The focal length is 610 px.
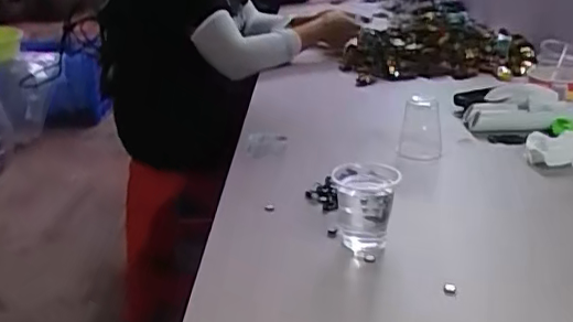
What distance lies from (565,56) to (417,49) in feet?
1.025

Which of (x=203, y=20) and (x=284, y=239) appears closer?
(x=284, y=239)

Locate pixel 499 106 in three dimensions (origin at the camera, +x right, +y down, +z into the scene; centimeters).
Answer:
(31.1, -8.0, 89.5)

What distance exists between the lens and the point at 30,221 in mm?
2250

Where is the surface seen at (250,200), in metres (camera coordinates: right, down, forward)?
(-0.043, 0.047, 0.734)

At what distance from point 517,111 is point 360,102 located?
25.0 cm

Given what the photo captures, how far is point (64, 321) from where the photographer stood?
1674mm

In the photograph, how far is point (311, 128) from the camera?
1.054 m

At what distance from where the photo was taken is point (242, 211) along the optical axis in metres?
0.719

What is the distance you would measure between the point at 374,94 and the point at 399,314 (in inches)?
18.72

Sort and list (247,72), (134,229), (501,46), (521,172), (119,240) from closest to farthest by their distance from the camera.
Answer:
(521,172) < (501,46) < (247,72) < (134,229) < (119,240)

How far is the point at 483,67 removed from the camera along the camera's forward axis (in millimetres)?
1184

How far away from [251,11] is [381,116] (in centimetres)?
79.2

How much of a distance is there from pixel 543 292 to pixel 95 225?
1742mm

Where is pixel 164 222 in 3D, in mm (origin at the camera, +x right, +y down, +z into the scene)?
(-301, 151, 1518)

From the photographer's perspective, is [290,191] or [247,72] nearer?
[290,191]

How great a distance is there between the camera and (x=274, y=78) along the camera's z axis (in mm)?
1197

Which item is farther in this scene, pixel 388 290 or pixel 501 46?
pixel 501 46

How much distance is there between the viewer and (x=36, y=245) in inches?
80.74

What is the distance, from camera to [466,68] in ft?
3.984

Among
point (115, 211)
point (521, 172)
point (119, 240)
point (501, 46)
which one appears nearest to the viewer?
point (521, 172)

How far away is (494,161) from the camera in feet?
2.689

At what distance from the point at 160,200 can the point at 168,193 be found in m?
0.034
